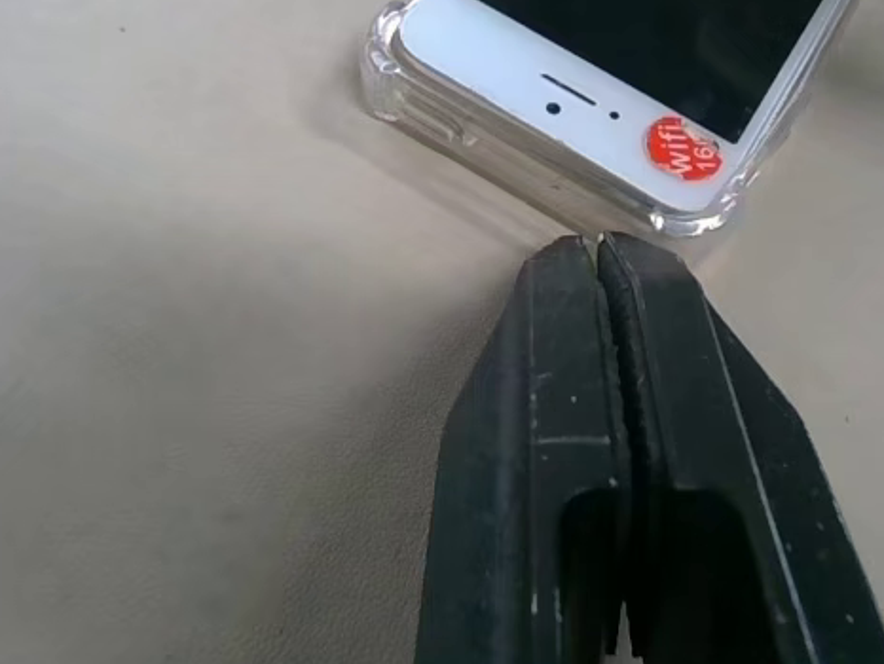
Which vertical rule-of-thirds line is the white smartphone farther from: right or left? left
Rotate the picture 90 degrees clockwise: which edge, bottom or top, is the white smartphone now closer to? bottom
